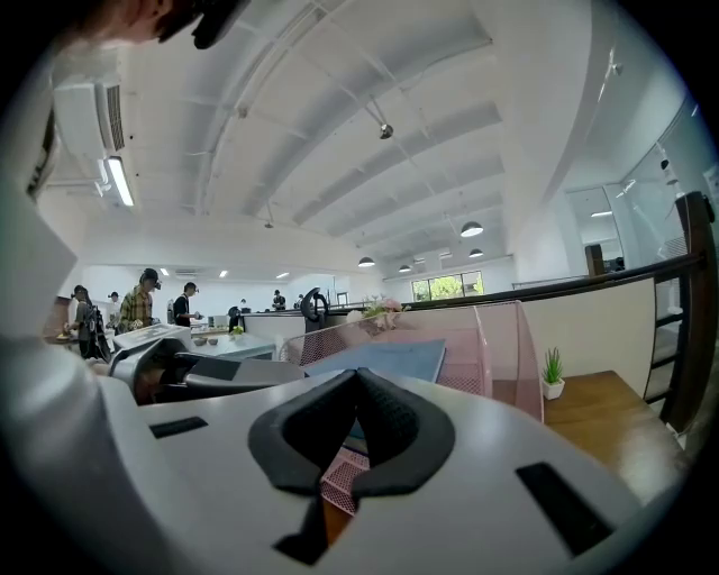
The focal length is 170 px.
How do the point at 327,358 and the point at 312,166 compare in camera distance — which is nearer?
the point at 327,358

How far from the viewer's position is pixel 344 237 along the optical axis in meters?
5.55

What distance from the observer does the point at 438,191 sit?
3518 mm

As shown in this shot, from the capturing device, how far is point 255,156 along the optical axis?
221.0 centimetres

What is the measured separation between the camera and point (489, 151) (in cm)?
222.9

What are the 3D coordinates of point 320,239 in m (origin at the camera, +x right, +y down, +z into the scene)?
(-1.186, -1.422, 5.235)

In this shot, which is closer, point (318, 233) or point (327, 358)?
point (327, 358)

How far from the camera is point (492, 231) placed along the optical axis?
176.58 inches

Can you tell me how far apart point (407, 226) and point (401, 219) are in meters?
0.34

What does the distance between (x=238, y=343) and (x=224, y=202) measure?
3.40 m

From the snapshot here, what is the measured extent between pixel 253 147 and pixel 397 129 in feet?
7.58

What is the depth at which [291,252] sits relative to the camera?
4.75m

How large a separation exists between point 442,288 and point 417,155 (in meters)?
4.05

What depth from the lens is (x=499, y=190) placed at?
3.16 metres

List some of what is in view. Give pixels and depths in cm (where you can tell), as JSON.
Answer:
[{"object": "organizer", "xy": [494, 348], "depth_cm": 44.8}, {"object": "notebook", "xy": [387, 361]}]

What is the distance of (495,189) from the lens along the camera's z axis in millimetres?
3150

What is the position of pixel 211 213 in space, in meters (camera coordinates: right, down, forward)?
(-3.511, -1.695, 3.155)

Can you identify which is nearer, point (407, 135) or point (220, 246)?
point (407, 135)
